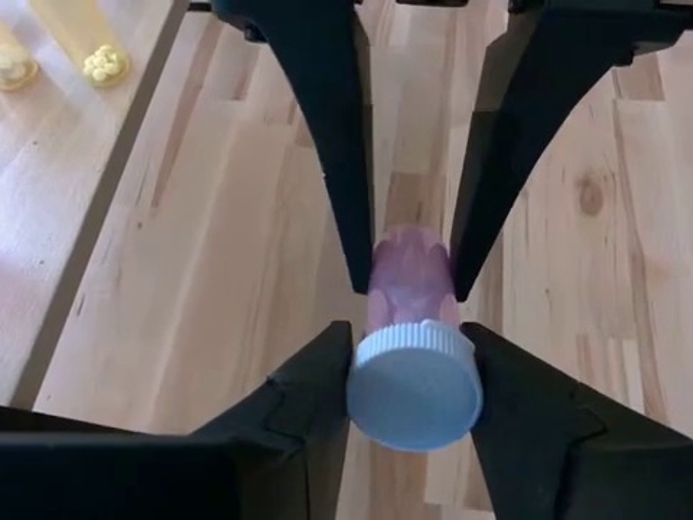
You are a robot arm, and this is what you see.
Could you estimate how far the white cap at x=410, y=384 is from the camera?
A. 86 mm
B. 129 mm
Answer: A
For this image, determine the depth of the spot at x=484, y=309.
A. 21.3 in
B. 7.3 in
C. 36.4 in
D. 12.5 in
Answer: D
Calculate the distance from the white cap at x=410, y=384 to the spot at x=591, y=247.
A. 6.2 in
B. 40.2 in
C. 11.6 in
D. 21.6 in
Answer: C
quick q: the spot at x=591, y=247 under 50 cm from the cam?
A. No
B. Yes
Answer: B
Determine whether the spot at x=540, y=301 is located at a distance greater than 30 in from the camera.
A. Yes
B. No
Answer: B
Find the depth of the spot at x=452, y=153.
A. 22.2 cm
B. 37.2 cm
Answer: B
